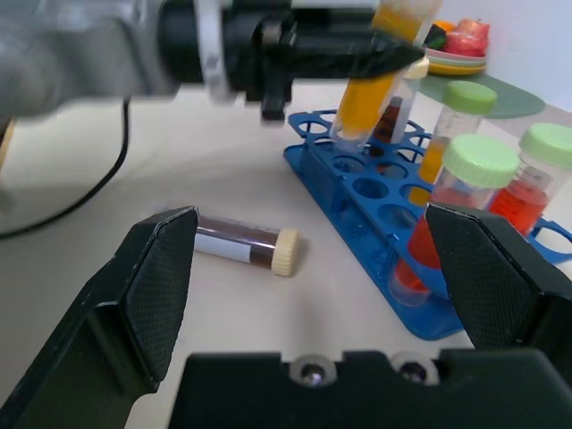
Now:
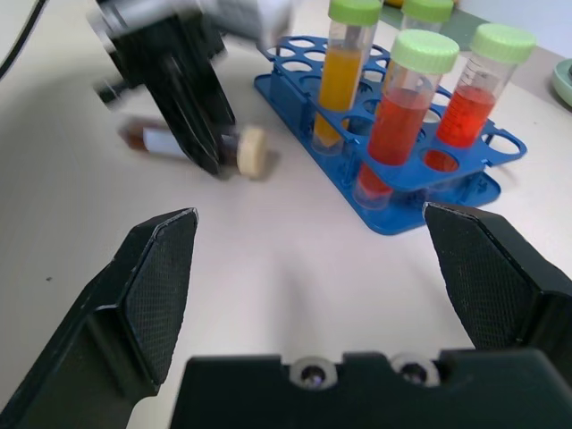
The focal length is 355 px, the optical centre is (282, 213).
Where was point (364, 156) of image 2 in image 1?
[403, 253]
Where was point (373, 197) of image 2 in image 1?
[409, 292]
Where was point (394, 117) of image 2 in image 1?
hidden
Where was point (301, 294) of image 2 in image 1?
hidden
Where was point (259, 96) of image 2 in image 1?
[288, 168]
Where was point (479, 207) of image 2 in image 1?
hidden
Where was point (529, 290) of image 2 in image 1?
on the gripper
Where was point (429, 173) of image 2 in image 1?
hidden
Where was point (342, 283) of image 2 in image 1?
hidden
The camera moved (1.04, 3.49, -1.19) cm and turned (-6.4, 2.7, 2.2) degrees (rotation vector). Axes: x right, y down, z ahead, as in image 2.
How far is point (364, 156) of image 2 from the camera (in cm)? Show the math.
Match in image 1: (403, 253)
Lens distortion: small
Without the rotation = (403, 253) rotated by (6.4, -2.7, -2.2) degrees = (385, 209)
Parallax in y = 209 - 156 = 53 px
Pixels from centre = 209 - 213 = -4 px
Depth = (focal length · move down - pixels from centre · move ahead) / parallax = (355 · 3.49 - (-4) · (-1.19)) / 53 = (1238.95 - 4.76) / 53 = 1234.19 / 53 = 23.3 cm
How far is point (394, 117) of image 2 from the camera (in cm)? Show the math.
Match in image 1: hidden, so can't triangulate
Depth ≈ 20.0 cm
